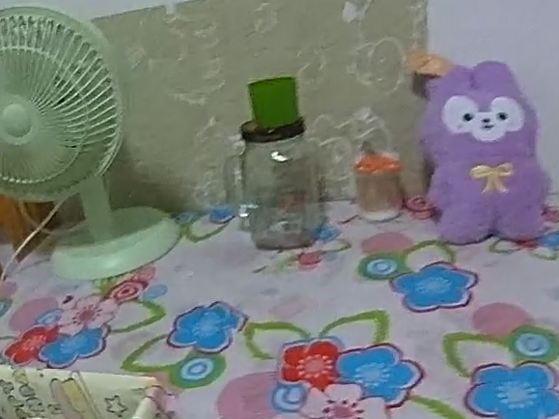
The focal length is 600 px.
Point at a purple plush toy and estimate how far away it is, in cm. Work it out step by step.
Position in the image: (478, 132)
Opposite edges: (432, 161), (536, 146)
Span in the image = sqrt((536 - 432)^2 + (161 - 146)^2) = 105 px
True span: about 12.2 cm
Distance = focal length * true span / span in the image = 600 * 12.2 / 105 = 69.7 cm
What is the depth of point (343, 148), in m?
0.770
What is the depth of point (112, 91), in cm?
54.1
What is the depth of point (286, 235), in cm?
67.0
